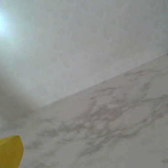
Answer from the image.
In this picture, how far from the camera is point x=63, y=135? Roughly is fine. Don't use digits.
forty-five centimetres
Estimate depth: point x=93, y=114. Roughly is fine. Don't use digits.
forty-six centimetres
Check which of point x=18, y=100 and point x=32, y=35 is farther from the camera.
point x=18, y=100
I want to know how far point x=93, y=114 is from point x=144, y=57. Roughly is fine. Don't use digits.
twenty-eight centimetres
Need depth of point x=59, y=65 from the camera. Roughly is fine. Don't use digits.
fifty-three centimetres
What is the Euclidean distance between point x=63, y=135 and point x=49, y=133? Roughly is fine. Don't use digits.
six centimetres
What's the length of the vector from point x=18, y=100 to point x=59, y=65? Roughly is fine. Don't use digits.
twenty-one centimetres
